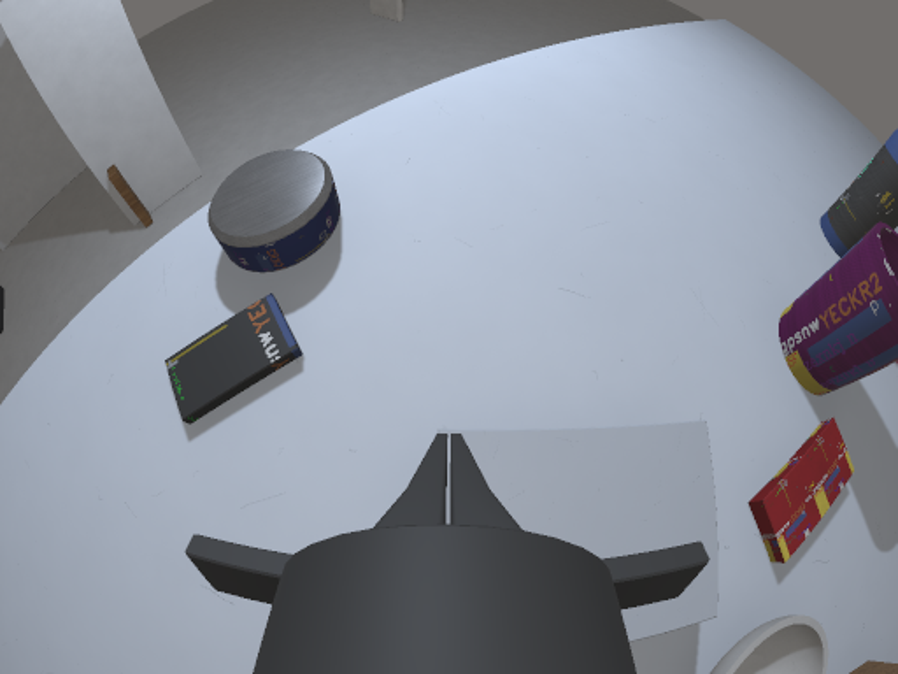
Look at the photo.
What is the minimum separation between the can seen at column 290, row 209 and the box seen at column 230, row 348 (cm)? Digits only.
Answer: 1.9
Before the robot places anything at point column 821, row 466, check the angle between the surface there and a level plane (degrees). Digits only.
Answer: 0
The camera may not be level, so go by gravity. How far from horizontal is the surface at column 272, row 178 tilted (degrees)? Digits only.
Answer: 0
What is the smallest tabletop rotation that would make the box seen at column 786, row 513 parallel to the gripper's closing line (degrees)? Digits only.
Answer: 24
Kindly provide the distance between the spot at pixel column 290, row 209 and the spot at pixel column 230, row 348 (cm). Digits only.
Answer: 8.5
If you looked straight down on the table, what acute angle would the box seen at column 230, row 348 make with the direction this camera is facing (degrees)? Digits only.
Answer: 53
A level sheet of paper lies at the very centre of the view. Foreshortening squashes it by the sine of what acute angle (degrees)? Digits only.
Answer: 65
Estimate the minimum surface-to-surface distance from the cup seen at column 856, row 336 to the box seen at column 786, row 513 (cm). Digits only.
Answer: 2.0
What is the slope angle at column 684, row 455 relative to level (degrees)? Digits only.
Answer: 0
